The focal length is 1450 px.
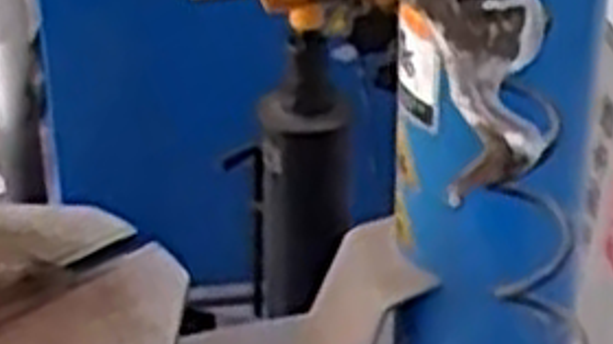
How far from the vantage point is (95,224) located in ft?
4.182

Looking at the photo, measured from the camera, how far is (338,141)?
1602mm

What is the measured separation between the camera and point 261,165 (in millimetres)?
1604

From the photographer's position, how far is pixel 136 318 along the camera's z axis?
1.175 metres

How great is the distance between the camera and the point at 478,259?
1141 millimetres

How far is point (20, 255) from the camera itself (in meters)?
1.228

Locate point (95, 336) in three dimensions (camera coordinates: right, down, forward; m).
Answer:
(-0.170, 0.132, 1.168)

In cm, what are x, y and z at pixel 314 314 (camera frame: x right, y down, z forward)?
(0.7, 12.9, 132.7)

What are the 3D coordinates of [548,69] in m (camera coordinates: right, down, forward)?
(0.164, -0.070, 0.987)

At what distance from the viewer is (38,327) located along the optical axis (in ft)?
3.822

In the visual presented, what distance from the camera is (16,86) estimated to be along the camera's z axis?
181.3 cm

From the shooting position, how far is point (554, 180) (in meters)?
1.020
